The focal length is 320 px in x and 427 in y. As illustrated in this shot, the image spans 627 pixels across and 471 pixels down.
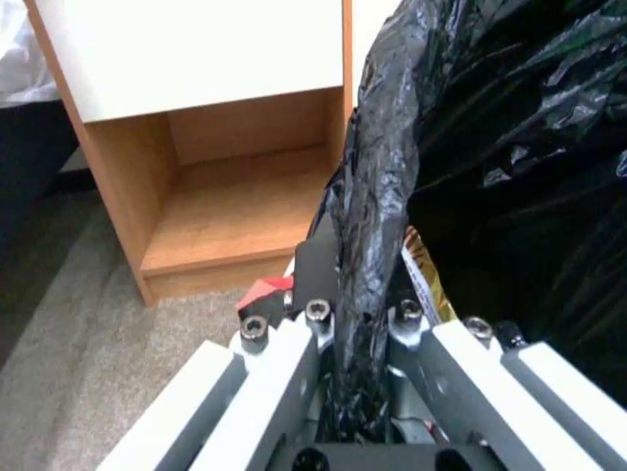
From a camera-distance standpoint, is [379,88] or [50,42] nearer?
[379,88]

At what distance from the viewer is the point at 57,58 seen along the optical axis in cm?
40.1

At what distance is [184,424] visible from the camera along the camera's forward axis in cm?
6.5

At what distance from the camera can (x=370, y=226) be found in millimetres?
88

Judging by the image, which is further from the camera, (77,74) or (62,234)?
(62,234)

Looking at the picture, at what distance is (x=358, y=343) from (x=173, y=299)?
600 millimetres

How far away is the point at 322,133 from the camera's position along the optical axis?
808 mm

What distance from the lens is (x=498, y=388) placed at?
0.069 meters

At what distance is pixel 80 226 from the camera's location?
2.563ft

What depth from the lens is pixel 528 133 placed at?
0.547 ft

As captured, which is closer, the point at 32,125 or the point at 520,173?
the point at 520,173

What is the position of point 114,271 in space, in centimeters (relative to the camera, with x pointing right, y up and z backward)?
(-41.8, -5.8, -67.1)

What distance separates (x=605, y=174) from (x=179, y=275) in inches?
23.19

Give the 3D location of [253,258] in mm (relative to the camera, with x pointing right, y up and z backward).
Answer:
(-107, -33, -583)

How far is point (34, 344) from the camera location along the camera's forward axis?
564 millimetres

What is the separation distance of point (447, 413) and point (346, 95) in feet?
1.374

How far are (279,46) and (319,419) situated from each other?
398mm
